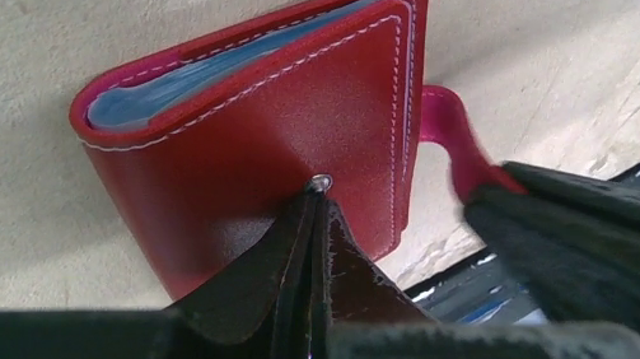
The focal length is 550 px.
Q1. Could you estimate how far the red card holder located at (311, 113) is from the camera (millimetres)?
A1. Roughly 120 mm

